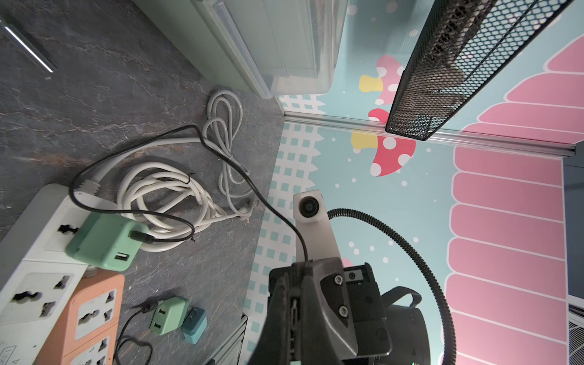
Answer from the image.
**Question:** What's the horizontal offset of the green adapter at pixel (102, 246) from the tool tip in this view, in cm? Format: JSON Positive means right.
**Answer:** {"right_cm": -16.3}

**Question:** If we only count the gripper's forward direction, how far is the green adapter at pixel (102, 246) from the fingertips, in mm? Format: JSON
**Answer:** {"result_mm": 66}

